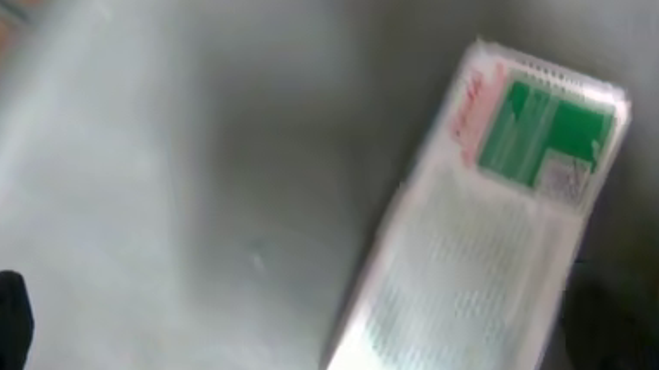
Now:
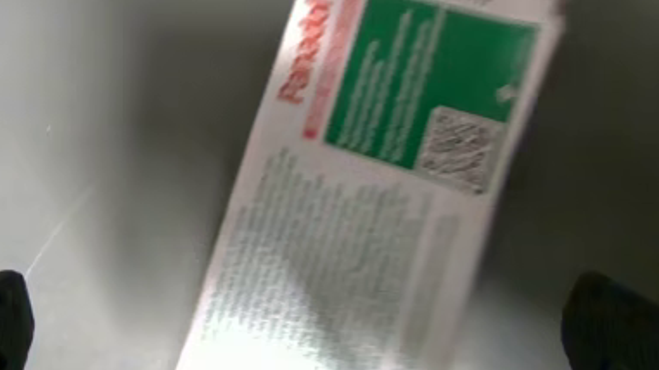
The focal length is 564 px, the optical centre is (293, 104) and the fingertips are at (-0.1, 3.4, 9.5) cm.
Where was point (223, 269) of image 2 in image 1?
[400, 246]
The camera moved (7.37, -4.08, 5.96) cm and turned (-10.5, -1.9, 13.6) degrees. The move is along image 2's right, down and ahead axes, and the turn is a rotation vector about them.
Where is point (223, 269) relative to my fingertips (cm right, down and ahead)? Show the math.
In image 1: (400, 246)
Lens distortion: small
Without the rotation = (400, 246) rotated by (10.5, 1.9, -13.6) degrees = (434, 111)
Shift in x = 434 - 223 = 211 px
Pixels from centre = 434 - 293 = 141 px
Depth = (focal length × move right - pixels from centre × move ahead) / shift = (564 × 7.37 - 141 × 5.96) / 211 = (4156.68 - 840.36) / 211 = 3316.32 / 211 = 15.7 cm
Right of the camera = (x - centre x) × depth / focal length = (223 - 293) × 15.7 / 564 = -1.9 cm
Down from the camera = (y - centre y) × depth / focal length = (269 - 104) × 15.7 / 564 = 4.6 cm
From the fingertips = (right, down, depth) - fingertips = (-1.9, 4.6, 15.7) - (-0.1, 3.4, 9.5) = (-1.8, 1.2, 6.2) cm
Between the fingers? no
